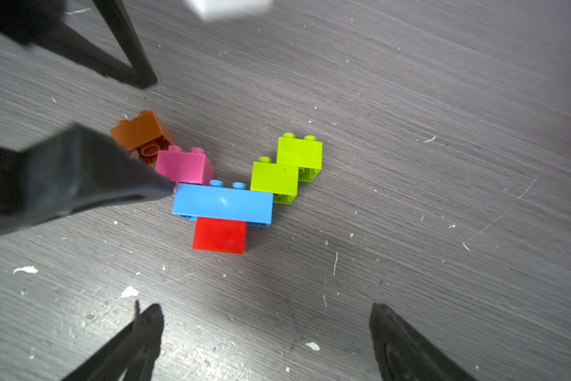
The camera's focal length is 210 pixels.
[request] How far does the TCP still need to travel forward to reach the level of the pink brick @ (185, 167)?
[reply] 65 mm
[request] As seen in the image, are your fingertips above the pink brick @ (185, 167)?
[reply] no
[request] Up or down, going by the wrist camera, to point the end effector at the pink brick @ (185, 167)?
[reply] up
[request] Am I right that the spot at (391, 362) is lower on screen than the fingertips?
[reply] yes
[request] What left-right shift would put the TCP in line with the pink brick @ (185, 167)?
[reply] left 59 mm
